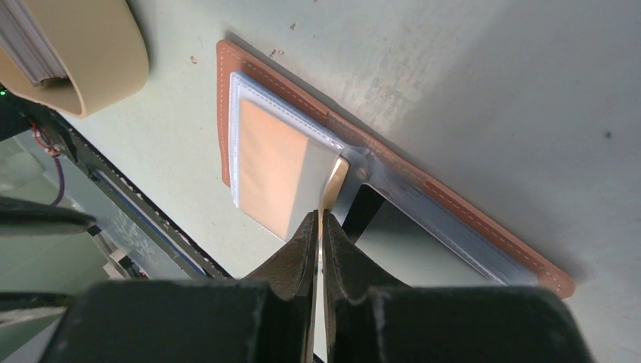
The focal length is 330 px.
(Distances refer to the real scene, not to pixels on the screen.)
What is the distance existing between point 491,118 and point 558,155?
0.064ft

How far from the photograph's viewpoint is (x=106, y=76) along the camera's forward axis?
0.529 feet

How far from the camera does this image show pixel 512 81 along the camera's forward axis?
0.083 metres

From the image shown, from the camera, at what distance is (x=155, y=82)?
7.73 inches

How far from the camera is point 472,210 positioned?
111 millimetres

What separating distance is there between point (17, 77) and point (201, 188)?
5.99 inches

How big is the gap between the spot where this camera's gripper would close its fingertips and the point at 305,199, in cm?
1.4

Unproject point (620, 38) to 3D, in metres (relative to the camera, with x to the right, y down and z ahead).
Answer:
(0.061, -0.029, 0.066)

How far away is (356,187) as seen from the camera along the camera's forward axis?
0.428 ft

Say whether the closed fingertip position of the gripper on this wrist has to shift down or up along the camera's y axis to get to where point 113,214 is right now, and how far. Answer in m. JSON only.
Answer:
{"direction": "down", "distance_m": 0.039}

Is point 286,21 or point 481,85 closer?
point 481,85

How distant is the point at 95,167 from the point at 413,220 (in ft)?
1.501

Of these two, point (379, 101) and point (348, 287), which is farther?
point (379, 101)

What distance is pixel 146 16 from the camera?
16.1 cm

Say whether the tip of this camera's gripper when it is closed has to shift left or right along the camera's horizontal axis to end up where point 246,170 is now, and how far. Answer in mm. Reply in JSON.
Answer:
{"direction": "left", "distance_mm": 39}

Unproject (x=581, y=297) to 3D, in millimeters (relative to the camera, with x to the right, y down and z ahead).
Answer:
(86, 39, 108)

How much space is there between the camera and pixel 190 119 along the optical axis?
0.649ft

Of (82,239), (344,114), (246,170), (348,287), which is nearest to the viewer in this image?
(348,287)

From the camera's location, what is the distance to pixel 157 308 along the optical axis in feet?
0.103

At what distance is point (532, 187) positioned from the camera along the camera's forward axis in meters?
0.096

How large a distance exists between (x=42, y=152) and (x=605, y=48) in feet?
2.890

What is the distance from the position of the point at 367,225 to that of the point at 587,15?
98 millimetres

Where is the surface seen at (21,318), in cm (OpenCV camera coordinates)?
(-9.3, 4.2, 9.9)

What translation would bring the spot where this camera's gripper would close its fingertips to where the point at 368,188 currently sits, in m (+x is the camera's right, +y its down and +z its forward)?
(0.019, -0.014, -0.023)

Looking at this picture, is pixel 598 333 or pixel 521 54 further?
pixel 598 333

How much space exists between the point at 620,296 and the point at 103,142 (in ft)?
1.372

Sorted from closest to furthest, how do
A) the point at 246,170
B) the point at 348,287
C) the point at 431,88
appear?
1. the point at 348,287
2. the point at 431,88
3. the point at 246,170
